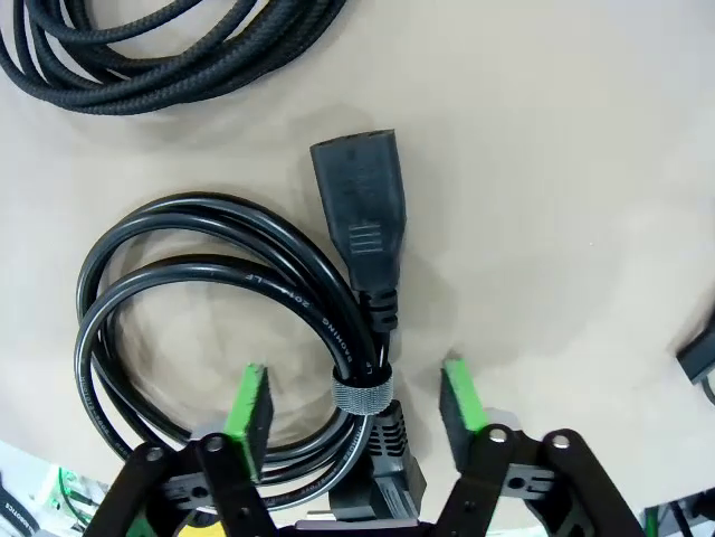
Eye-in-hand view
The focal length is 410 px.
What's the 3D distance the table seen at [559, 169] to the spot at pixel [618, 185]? 2.5 cm.
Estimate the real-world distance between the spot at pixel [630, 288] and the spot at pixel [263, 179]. 14.0 cm.
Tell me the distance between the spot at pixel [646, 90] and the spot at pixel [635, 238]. 5.4 cm.
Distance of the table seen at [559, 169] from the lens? 11.5 cm.
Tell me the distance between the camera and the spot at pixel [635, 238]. 12.3 cm.
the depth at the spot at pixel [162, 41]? 9.9 cm.
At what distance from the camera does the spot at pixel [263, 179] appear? 12.1 cm.
